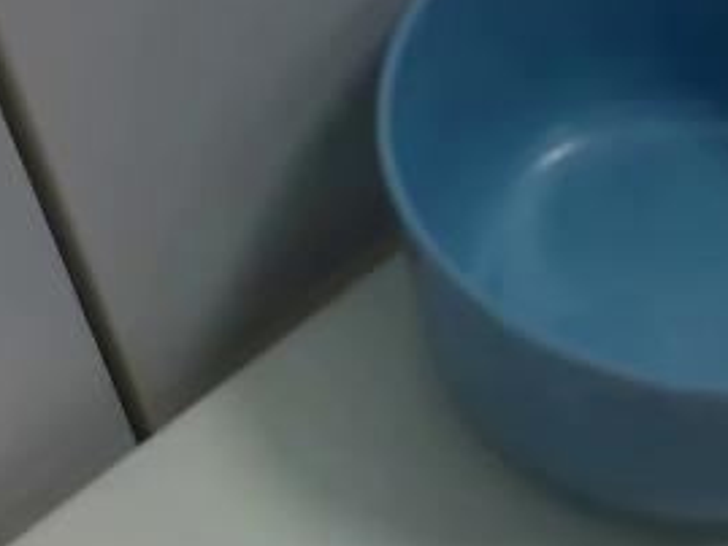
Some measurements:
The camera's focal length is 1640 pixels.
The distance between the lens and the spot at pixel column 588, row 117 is 30.0cm.
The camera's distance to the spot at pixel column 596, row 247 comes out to 29.2cm.
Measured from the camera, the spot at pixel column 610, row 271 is 28.9cm away.
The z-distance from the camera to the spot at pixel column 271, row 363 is 28.5cm.
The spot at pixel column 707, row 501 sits 24.2cm from the camera.
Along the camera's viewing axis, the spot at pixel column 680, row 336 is 28.0cm out.
